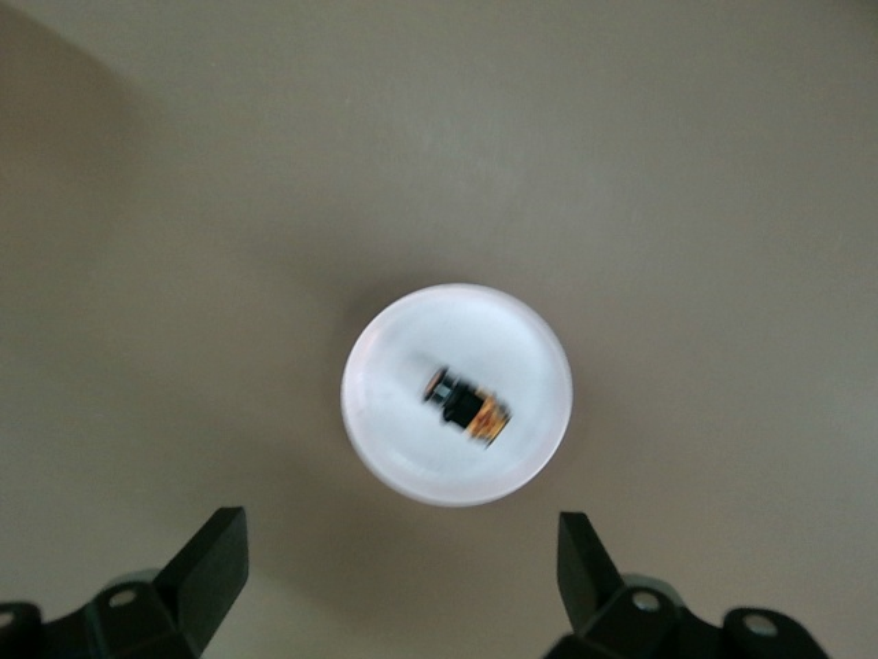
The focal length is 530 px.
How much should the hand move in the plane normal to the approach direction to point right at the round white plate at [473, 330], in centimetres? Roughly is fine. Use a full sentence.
The in-plane displacement from the gripper axis to the round white plate at [473, 330] amounts to 4 centimetres right and 3 centimetres up.
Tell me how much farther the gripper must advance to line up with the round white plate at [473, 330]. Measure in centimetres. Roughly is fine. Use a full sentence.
For the fingertips to be even with the round white plate at [473, 330], the arm must advance 27 centimetres.
